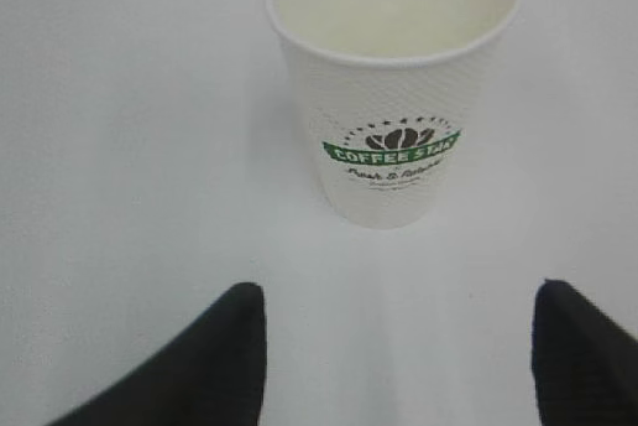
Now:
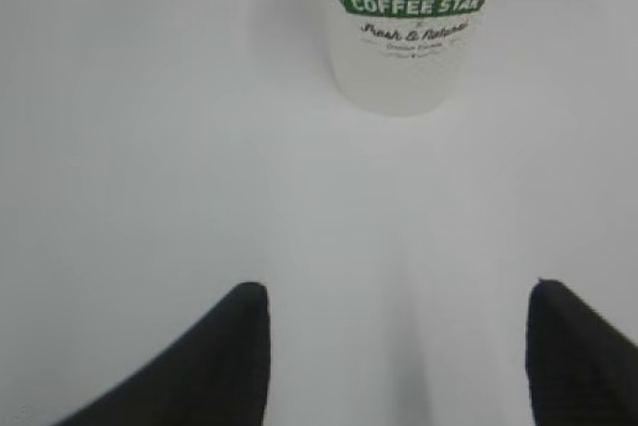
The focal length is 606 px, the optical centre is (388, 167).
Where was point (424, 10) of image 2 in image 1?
[401, 159]
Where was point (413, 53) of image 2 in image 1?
[394, 187]
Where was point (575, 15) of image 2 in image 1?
[549, 109]
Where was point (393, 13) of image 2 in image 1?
[373, 162]
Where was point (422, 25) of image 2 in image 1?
[399, 168]
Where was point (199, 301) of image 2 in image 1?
out of view
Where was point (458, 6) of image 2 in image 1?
[431, 151]
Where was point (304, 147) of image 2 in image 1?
[300, 269]
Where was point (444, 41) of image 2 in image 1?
[422, 175]
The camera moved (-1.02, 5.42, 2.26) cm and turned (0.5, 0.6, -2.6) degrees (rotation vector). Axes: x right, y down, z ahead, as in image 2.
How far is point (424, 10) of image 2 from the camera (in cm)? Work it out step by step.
Same point in image 1: (401, 159)
Lens distortion: small
With the camera's turn undone = (401, 159) rotated by (-0.5, -0.6, 2.6) degrees = (395, 165)
Parallax in y = 165 - 10 = 155 px
Pixels from centre = 165 - 167 = -2 px
Depth = (focal length · move down - pixels from centre · move ahead) / parallax = (606 · 5.42 - (-2) · 2.26) / 155 = (3284.52 - (-4.52)) / 155 = 3289.04 / 155 = 21.2 cm
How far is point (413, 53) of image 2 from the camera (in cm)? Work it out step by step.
Same point in image 1: (394, 187)
Lens distortion: small
With the camera's turn undone = (394, 187) rotated by (-0.5, -0.6, 2.6) degrees = (387, 192)
Parallax in y = 192 - 53 = 139 px
Pixels from centre = 192 - 167 = 25 px
Depth = (focal length · move down - pixels from centre · move ahead) / parallax = (606 · 5.42 - 25 · 2.26) / 139 = (3284.52 - 56.5) / 139 = 3228.02 / 139 = 23.2 cm
